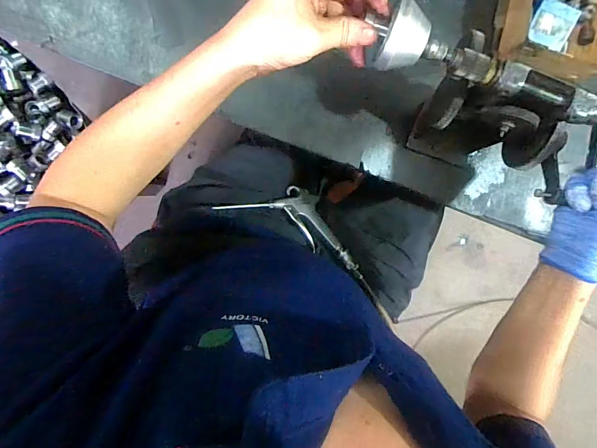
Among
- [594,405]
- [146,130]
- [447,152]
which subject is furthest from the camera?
[594,405]

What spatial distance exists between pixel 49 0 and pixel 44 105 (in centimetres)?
11.0

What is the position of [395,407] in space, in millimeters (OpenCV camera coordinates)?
(61, 115, 238)

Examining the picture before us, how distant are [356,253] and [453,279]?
2.190 ft

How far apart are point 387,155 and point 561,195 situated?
0.187m

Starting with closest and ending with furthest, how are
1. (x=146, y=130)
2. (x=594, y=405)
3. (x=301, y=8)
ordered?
(x=301, y=8) → (x=146, y=130) → (x=594, y=405)

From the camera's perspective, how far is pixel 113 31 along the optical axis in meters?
0.421

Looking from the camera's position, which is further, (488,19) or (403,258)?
(403,258)

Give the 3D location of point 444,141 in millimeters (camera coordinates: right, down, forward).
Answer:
(179, -101, 468)

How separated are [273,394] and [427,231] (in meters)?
0.494

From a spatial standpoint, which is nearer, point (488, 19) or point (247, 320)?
point (247, 320)

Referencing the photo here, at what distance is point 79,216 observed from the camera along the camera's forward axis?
28.5cm

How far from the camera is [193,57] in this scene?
0.951ft

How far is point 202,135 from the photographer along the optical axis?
1014mm

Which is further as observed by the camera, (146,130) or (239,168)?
(239,168)

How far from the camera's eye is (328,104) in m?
0.458

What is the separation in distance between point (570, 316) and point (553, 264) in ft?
0.180

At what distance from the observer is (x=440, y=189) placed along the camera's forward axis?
49.2 cm

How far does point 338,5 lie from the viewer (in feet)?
0.993

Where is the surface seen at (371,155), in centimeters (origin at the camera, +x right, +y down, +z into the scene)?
(9.1, -8.5, 47.0)

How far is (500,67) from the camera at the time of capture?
30.1 cm

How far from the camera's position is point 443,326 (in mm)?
1152

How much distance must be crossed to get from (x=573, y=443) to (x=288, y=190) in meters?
1.394
